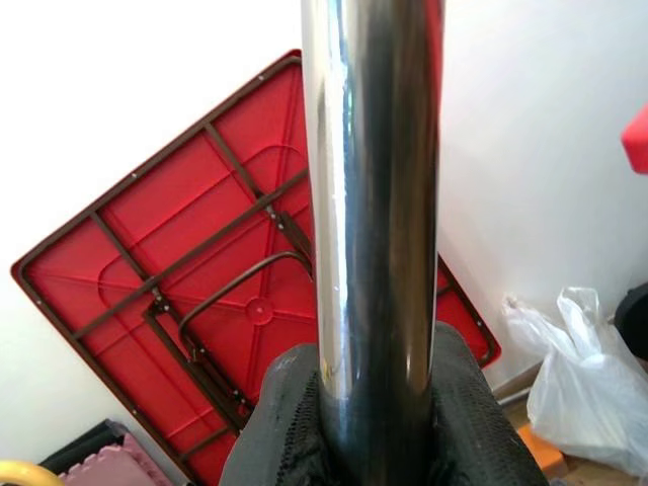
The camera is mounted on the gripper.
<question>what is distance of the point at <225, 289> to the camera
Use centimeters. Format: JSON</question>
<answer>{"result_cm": 90.4}</answer>
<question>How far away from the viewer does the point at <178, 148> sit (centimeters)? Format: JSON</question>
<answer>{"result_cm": 91.0}</answer>
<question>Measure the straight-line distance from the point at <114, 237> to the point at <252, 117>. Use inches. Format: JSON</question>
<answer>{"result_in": 16.5}</answer>
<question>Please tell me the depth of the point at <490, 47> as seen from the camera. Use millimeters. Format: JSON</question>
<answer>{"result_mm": 919}</answer>
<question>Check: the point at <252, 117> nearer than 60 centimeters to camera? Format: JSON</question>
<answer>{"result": false}</answer>
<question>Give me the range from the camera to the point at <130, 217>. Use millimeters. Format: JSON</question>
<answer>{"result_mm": 939}</answer>
